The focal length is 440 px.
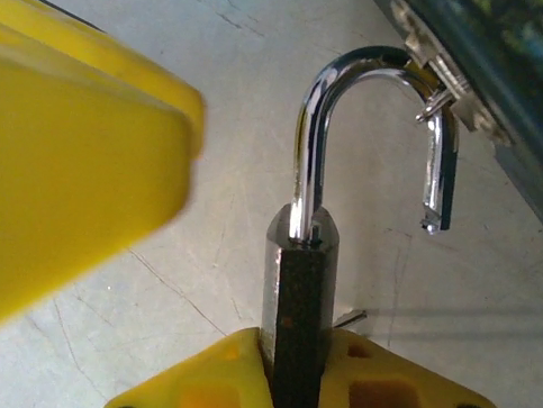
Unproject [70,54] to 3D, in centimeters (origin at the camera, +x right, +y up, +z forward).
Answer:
(-3.7, 2.8, 8.2)

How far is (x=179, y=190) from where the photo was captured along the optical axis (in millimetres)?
63

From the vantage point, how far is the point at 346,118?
0.117m

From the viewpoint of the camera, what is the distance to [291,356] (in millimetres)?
75

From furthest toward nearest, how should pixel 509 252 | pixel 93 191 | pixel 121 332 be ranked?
1. pixel 121 332
2. pixel 509 252
3. pixel 93 191

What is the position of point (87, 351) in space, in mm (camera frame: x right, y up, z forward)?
(-66, -52, 160)

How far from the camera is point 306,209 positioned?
7.3 cm

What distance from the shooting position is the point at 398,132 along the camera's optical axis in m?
0.112

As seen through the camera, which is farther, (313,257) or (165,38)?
(165,38)

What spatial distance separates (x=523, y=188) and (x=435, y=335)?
4.3 centimetres

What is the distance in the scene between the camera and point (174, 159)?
0.198ft

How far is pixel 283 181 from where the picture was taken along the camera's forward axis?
0.413 feet

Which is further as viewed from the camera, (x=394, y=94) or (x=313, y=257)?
(x=394, y=94)

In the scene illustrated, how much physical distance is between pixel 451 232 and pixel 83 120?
0.297ft

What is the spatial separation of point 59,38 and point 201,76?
0.056 meters

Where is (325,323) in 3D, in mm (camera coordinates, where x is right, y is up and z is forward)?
(9, -20, 76)

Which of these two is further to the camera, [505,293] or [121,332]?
[121,332]

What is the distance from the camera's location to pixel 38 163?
0.150ft

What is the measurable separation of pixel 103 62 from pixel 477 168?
8.7 cm

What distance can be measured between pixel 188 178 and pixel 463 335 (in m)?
0.084

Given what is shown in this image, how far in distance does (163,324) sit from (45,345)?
5.6 cm

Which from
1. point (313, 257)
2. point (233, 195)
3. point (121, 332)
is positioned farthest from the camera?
point (121, 332)

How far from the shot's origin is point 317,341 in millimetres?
74
